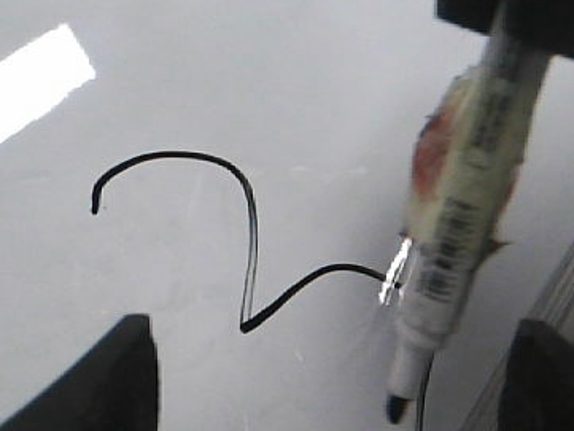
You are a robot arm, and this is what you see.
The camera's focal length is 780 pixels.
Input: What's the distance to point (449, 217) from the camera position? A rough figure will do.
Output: 11 cm.
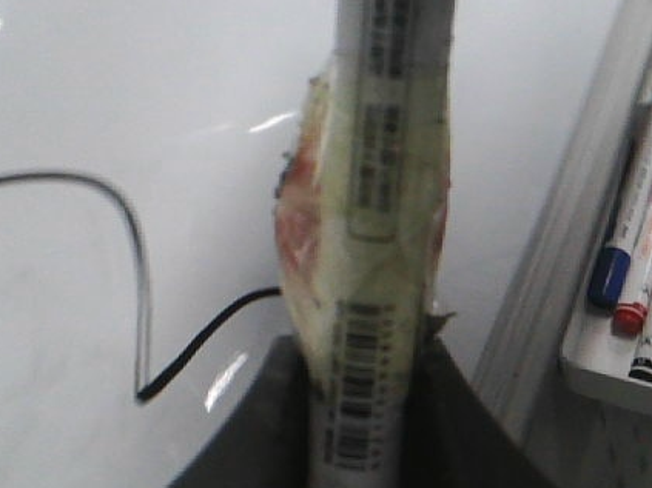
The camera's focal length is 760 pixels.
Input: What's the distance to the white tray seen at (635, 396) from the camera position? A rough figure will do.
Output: 36 cm.
